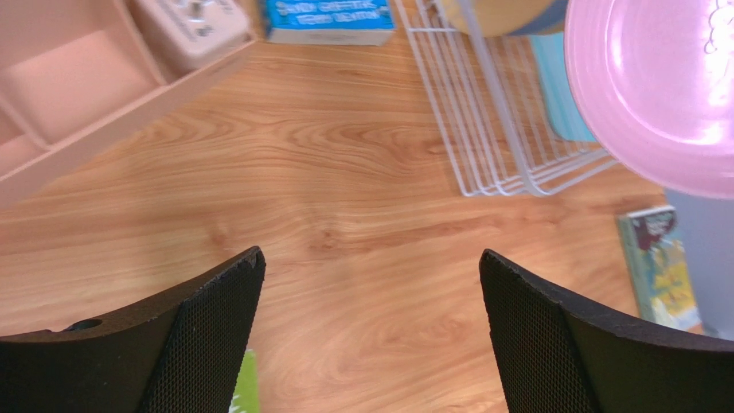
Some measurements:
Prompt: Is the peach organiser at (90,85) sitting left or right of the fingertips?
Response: Left

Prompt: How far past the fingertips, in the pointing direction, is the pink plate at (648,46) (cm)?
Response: 17.3cm

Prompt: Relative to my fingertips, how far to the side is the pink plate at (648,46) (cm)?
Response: Right: 19.2cm

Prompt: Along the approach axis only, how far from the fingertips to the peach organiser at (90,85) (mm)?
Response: 140mm

